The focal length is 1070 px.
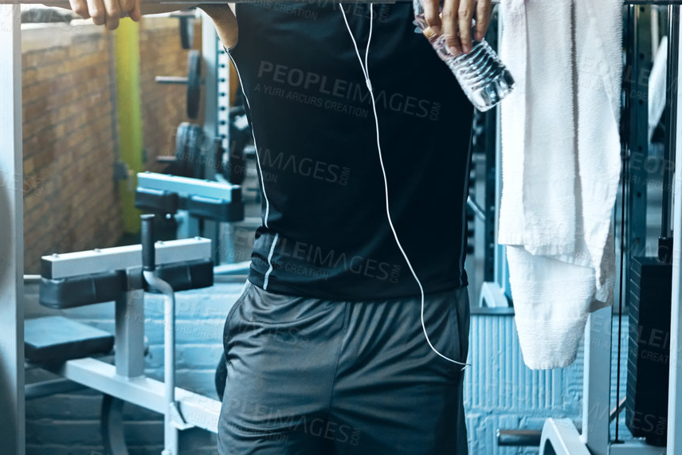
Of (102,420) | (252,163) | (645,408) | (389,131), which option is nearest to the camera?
(389,131)

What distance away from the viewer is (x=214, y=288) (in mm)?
3232

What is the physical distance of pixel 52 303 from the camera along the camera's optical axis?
2.48 meters

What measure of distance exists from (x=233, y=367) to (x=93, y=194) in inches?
141

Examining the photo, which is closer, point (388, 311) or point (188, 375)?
point (388, 311)

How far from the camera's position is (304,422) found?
1586mm

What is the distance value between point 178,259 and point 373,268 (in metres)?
1.12

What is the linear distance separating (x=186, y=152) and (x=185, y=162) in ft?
0.12

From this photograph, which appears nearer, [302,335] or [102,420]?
[302,335]

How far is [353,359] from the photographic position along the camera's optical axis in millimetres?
1580

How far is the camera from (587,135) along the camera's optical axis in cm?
138

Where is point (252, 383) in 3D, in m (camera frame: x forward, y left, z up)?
(1.61, 0.13, -0.23)

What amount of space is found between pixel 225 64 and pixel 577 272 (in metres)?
3.18

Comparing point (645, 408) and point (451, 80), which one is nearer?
point (451, 80)

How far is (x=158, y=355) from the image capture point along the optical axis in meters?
3.18

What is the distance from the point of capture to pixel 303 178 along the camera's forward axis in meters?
1.61

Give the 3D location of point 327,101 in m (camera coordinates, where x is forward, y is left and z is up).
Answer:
(1.58, 0.02, 0.19)

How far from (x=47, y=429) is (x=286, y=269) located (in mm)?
1732

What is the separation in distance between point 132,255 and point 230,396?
1.02m

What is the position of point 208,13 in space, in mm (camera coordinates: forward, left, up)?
(1614, 204, 329)

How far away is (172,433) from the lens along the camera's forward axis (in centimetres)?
251

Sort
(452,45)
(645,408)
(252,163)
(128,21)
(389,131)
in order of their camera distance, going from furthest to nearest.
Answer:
(252,163) → (128,21) → (645,408) → (389,131) → (452,45)

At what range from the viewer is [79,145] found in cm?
472
